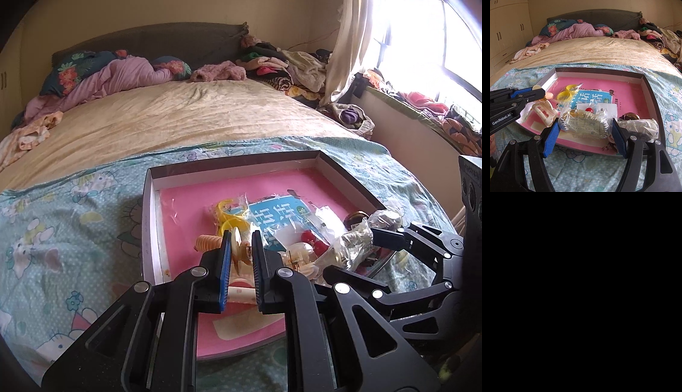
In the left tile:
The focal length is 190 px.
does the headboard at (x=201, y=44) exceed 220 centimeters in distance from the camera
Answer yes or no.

no

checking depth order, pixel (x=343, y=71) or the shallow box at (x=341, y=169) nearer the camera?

It's the shallow box at (x=341, y=169).

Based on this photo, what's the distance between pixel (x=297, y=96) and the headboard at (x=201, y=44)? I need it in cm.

The distance is about 107.7 centimeters.

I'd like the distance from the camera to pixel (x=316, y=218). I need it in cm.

It's 21.2 centimeters away.

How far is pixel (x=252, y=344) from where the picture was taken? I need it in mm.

93 millimeters or so.

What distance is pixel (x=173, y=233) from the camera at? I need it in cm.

The camera is 19.7 centimeters from pixel (x=173, y=233).

